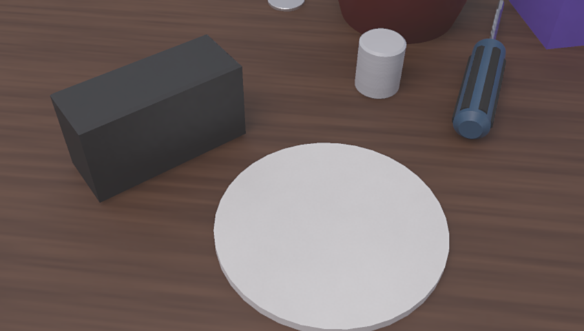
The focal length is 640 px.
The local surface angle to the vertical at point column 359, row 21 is 16 deg.
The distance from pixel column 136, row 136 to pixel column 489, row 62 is 16.9 centimetres.
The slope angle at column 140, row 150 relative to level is 90 deg.
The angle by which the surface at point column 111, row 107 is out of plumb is 90 deg.
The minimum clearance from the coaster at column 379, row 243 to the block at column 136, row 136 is 2.0 centimetres.
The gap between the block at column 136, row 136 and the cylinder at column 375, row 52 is 6.3 centimetres.
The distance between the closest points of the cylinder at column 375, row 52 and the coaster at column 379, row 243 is 3.8 centimetres.
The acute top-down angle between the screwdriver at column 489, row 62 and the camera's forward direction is 19 deg.
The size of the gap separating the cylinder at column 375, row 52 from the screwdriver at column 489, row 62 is 2.9 centimetres.
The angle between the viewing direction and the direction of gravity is 44 deg.
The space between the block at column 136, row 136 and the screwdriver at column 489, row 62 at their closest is 9.4 centimetres.
